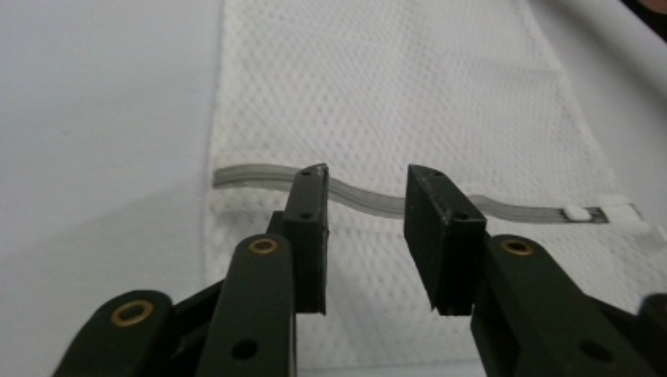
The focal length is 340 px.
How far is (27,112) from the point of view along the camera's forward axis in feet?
0.46

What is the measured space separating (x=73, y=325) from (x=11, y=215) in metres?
0.05

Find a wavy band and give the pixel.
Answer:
(370, 201)

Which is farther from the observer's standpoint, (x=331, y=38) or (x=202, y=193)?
(x=331, y=38)

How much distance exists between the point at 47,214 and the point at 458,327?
18.0 centimetres

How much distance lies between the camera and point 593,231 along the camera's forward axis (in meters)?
0.23

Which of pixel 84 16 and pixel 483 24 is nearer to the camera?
pixel 84 16

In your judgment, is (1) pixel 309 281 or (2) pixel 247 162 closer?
(1) pixel 309 281

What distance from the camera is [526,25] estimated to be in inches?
12.55

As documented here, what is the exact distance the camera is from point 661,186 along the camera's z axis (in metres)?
0.28

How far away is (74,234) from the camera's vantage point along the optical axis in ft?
0.41

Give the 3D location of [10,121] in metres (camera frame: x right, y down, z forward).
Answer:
(-0.129, -0.027, 0.136)

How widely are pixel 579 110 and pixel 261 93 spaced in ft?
0.89

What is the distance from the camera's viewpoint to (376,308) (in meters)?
0.15

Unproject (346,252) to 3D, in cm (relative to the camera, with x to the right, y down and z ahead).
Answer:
(0.6, 3.0, 16.0)

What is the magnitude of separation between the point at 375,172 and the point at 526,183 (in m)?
0.11

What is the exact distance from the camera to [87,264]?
0.12m

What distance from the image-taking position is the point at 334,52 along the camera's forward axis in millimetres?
215
